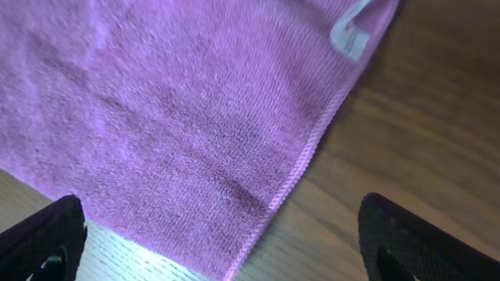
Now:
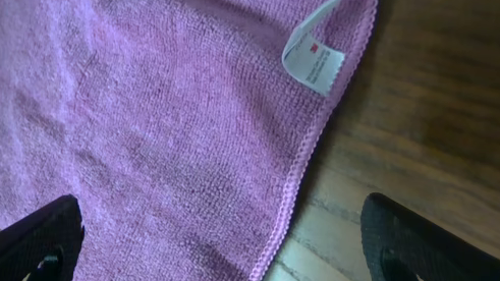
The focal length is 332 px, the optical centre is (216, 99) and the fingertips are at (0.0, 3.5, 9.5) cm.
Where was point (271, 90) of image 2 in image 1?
[314, 55]
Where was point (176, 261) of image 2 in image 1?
[205, 193]
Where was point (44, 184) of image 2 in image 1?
[60, 127]
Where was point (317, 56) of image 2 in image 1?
[349, 34]
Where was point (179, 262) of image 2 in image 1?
[208, 194]
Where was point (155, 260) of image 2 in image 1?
[182, 193]
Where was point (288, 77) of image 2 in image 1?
[330, 46]
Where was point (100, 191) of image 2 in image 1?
[127, 134]
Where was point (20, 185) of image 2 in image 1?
[31, 127]
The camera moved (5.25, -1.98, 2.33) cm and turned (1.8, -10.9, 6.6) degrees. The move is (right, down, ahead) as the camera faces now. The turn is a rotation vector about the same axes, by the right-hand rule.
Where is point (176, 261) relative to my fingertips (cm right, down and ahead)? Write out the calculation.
Same point in image 1: (205, 193)
Lens distortion: small
Without the rotation = (205, 193) rotated by (-1.8, 10.9, -6.6) degrees = (281, 203)
Disparity in x = 281 - 176 = 105 px
Pixels from centre = 281 - 216 = 65 px
Depth = (focal length × move right - pixels from centre × move ahead) / disparity = (332 × 5.25 - 65 × 2.33) / 105 = (1743 - 151.45) / 105 = 1591.55 / 105 = 15.2 cm
Right of the camera = (x - centre x) × depth / focal length = (176 - 216) × 15.2 / 332 = -1.8 cm
Down from the camera = (y - centre y) × depth / focal length = (261 - 99) × 15.2 / 332 = 7.4 cm
Offset = (right, down, depth) - fingertips = (-1.8, 7.4, 15.2) - (0.0, 3.5, 9.5) = (-1.8, 3.9, 5.7) cm
Is that point where the fingertips would close? no
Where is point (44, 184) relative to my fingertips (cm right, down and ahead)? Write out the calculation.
Same point in image 1: (60, 127)
Lens distortion: small
Without the rotation = (60, 127) rotated by (-1.8, 10.9, -6.6) degrees = (135, 149)
Disparity in x = 135 - 44 = 91 px
Pixels from centre = 135 - 216 = -81 px
Depth = (focal length × move right - pixels from centre × move ahead) / disparity = (332 × 5.25 - (-81) × 2.33) / 91 = (1743 - (-188.73)) / 91 = 1931.73 / 91 = 21.2 cm
Right of the camera = (x - centre x) × depth / focal length = (44 - 216) × 21.2 / 332 = -11.0 cm
Down from the camera = (y - centre y) × depth / focal length = (184 - 99) × 21.2 / 332 = 5.4 cm
Offset = (right, down, depth) - fingertips = (-11.0, 5.4, 21.2) - (0.0, 3.5, 9.5) = (-11.0, 1.9, 11.7) cm
Is that point where the fingertips would close? no
